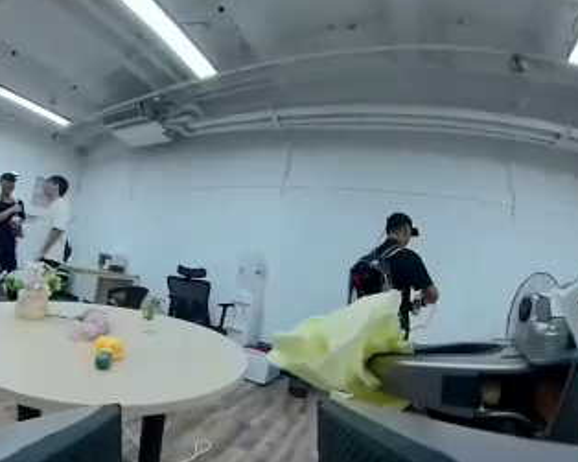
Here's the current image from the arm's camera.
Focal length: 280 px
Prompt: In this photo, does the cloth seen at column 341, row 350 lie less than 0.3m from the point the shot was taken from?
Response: yes

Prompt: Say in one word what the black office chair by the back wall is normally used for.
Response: Sitting

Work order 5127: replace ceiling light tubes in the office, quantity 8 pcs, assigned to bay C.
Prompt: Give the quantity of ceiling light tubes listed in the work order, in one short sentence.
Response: The work order lists 8 pcs of ceiling light tubes.

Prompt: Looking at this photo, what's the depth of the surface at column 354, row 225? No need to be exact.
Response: I'd say 3.2m.

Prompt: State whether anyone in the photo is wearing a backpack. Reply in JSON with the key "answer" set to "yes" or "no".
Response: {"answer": "yes"}

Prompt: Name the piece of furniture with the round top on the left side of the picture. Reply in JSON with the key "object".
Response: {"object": "table"}

